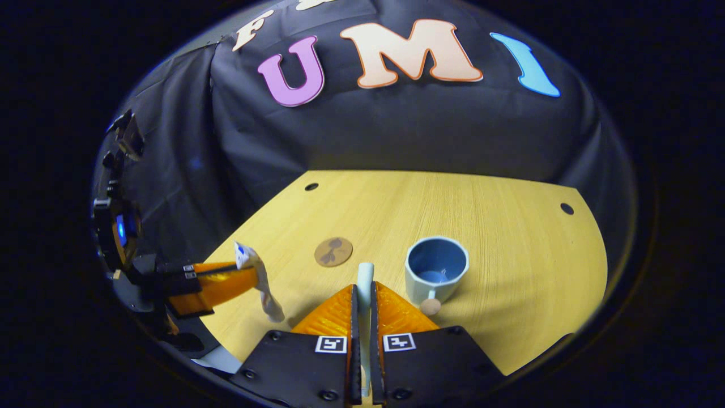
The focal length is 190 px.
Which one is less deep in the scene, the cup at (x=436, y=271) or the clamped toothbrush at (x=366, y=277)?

the clamped toothbrush

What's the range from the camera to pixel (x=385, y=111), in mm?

462mm

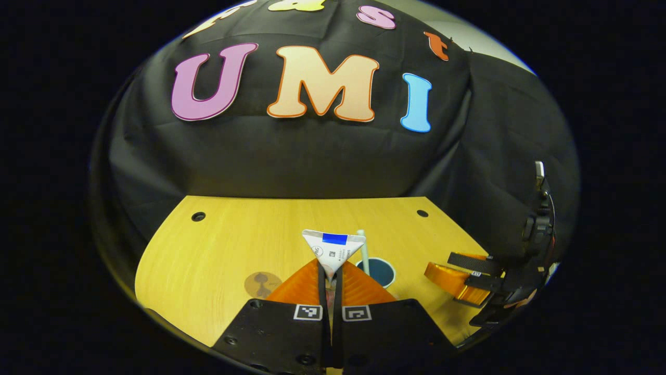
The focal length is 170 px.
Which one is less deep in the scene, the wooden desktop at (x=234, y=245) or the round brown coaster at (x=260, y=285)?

the round brown coaster

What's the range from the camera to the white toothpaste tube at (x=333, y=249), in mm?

126mm

